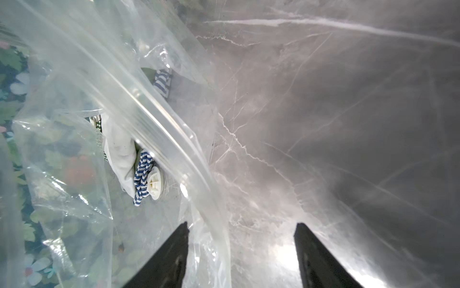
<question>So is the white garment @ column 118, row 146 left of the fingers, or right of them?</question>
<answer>Left</answer>
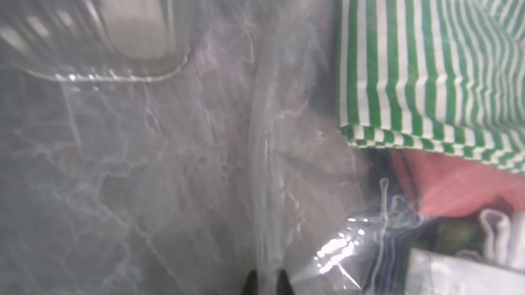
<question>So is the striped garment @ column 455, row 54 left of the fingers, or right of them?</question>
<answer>Right</answer>
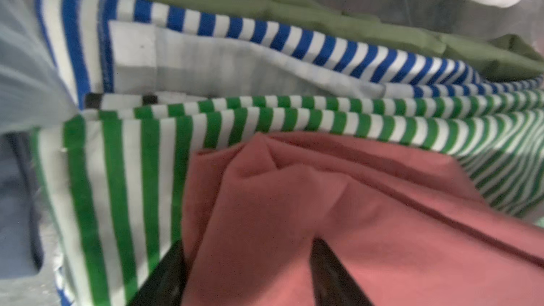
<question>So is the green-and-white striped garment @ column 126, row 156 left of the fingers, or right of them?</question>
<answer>Left</answer>
